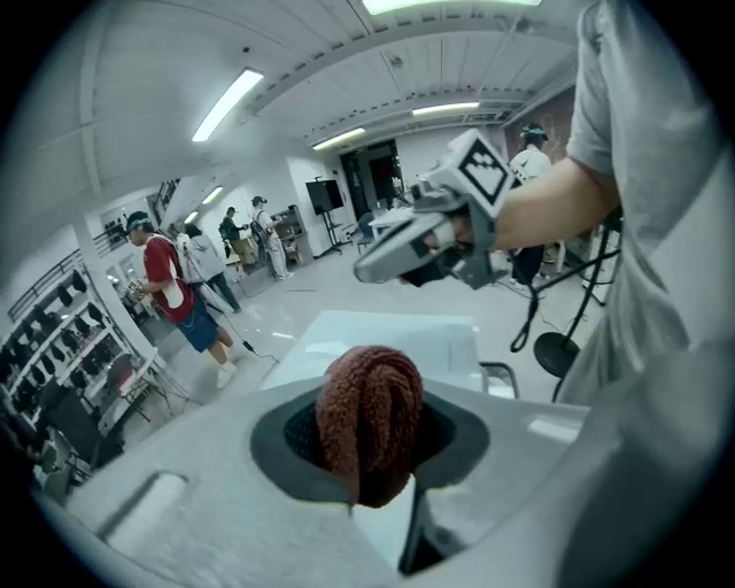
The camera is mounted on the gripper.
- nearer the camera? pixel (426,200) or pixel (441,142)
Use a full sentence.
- In the depth comparison of pixel (426,200) and pixel (441,142), the closer one is pixel (426,200).
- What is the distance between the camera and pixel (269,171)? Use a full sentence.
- The picture puts pixel (269,171) at a depth of 3.11 meters.
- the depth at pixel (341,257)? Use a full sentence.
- Pixel (341,257) lies at roughly 3.69 meters from the camera.
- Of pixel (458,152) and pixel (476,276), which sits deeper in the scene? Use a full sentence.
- In terms of distance to the camera, between pixel (458,152) and pixel (476,276) the larger belongs to pixel (476,276).
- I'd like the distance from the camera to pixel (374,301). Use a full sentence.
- The scene depth at pixel (374,301) is 2.03 meters.
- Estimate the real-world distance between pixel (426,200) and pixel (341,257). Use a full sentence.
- A straight line from pixel (426,200) to pixel (341,257) would be 3.61 meters long.
